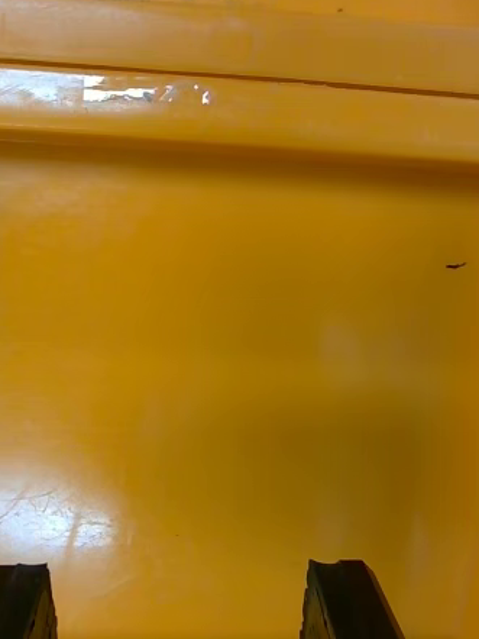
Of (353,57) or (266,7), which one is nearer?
(353,57)

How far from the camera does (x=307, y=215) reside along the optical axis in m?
0.217

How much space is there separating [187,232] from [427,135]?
0.094 metres

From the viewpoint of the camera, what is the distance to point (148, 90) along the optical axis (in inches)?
5.37

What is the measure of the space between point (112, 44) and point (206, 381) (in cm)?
13.7

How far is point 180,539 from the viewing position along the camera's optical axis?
25.6 centimetres

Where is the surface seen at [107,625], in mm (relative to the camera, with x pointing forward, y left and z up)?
(266, 63, -146)

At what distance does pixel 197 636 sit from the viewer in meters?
0.274

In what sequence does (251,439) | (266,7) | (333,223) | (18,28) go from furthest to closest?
(251,439) → (333,223) → (266,7) → (18,28)

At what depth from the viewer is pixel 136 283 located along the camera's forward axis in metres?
0.216

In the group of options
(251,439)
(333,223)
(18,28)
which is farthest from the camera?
(251,439)

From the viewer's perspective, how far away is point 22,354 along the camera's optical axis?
0.219 meters

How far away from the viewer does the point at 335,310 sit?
0.756 feet

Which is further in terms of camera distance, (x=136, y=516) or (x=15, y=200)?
(x=136, y=516)

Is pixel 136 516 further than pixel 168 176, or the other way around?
pixel 136 516

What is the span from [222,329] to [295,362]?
34 millimetres

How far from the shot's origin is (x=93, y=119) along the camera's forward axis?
0.137 meters

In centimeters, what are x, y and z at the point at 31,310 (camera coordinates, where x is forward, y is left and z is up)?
(21.4, 8.1, 0.3)

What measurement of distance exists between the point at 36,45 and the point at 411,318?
170mm

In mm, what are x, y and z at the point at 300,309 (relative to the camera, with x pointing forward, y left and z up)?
(228, -24, 4)

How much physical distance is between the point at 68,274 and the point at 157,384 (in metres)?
0.057

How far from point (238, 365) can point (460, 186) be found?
0.109 m

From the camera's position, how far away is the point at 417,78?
5.66 inches
